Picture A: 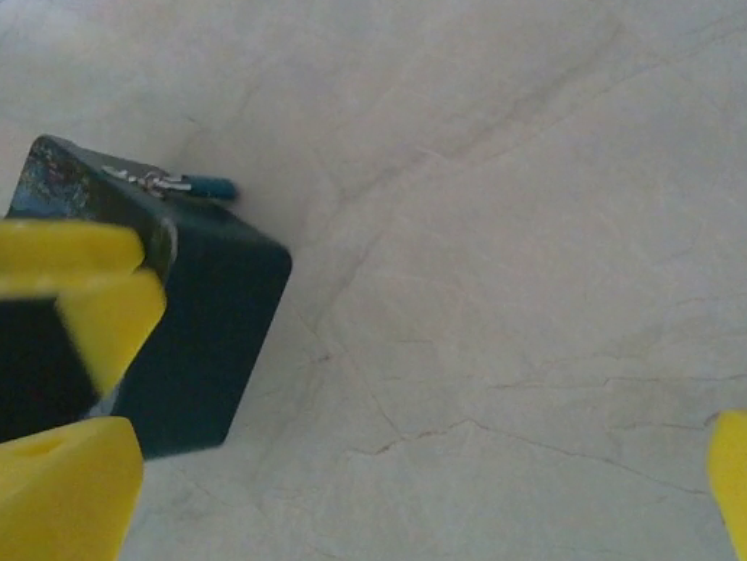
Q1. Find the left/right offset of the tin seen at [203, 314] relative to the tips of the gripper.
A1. Left by 4.0 inches.

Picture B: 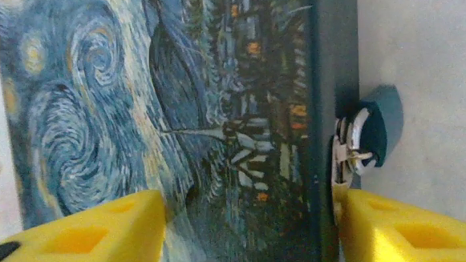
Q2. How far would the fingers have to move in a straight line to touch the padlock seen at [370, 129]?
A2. About 1.7 inches.

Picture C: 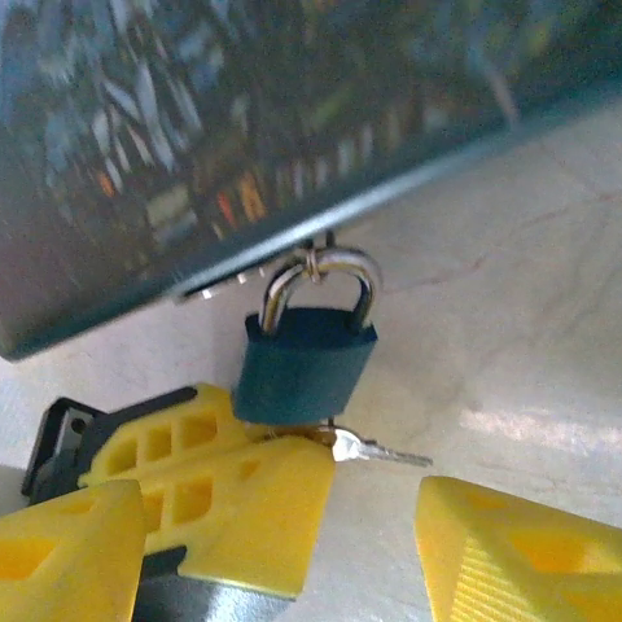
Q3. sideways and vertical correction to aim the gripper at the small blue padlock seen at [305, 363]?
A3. Right by 0.2 inches, then up by 0.9 inches.

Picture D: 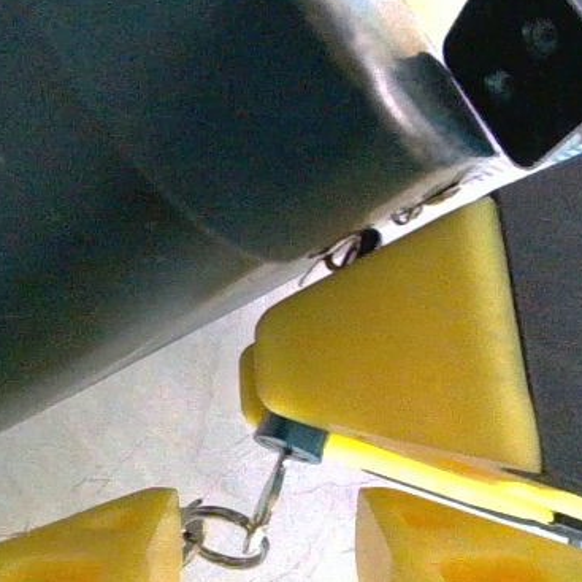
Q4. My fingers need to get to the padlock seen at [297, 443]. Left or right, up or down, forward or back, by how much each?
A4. Right by 0.2 inches, then up by 0.4 inches, then forward by 0.2 inches.

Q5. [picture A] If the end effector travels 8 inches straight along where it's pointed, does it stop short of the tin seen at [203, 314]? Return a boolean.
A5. False

